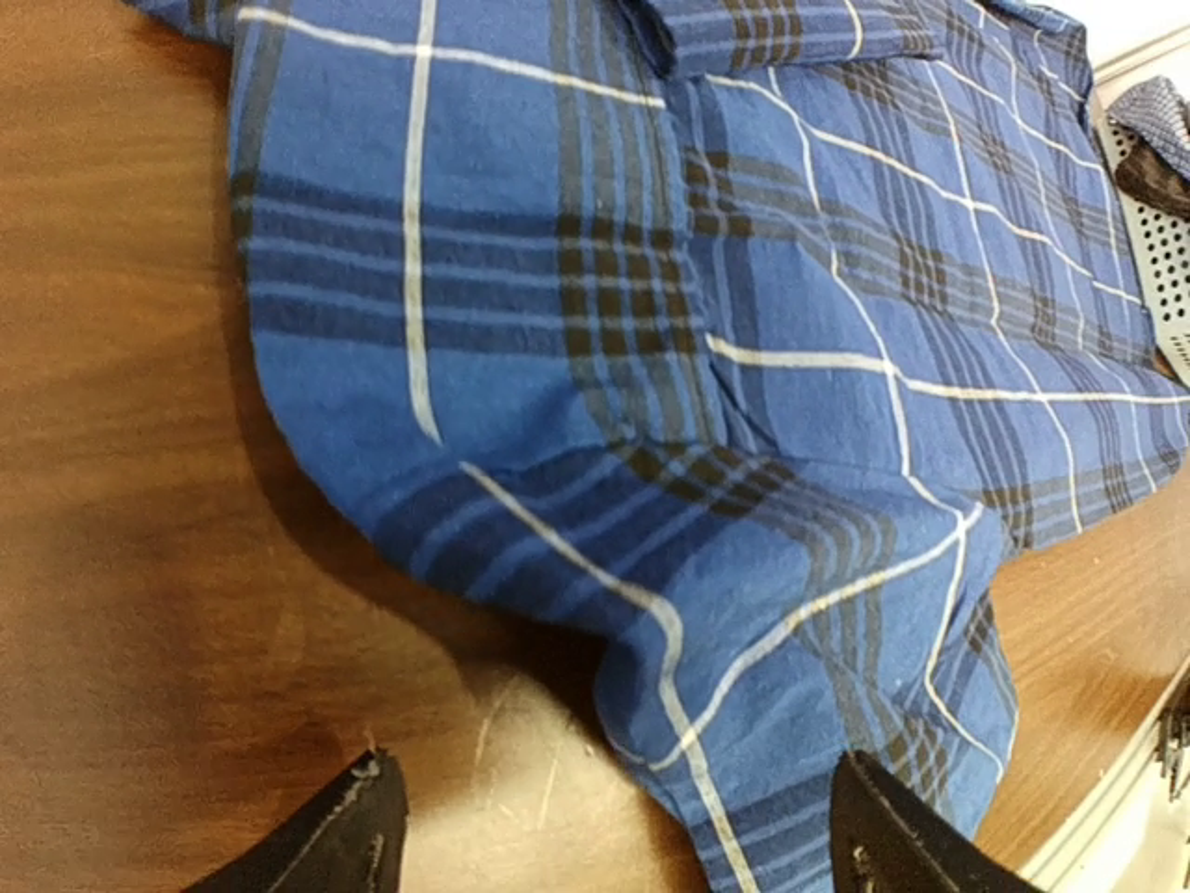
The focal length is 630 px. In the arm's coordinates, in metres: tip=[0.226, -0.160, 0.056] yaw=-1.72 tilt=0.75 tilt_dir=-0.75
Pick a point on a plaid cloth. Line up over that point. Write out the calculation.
Plaid cloth: at (709, 371)
Spot straight below the gripper: (519, 726)
Offset right in the image ~ 0.043 m
Offset up in the image ~ 0.086 m
Image right, in the arm's axes = (cos(yaw), sin(yaw)) = (cos(-1.72), sin(-1.72)) = (-0.149, -0.989)
Image up, in the arm's axes = (-sin(yaw), cos(yaw)) = (0.989, -0.149)
Move = offset right * image right + offset up * image up = 0.043 * (-0.149, -0.989) + 0.086 * (0.989, -0.149) = (0.079, -0.055) m
New position = tip + move = (0.226, -0.160) + (0.079, -0.055) = (0.305, -0.215) m
Distance to move = sqrt(0.079**2 + (-0.055)**2) = 0.096 m
Lined up before the move (within 0.02 m)? 0.096 >= 0.02, so no
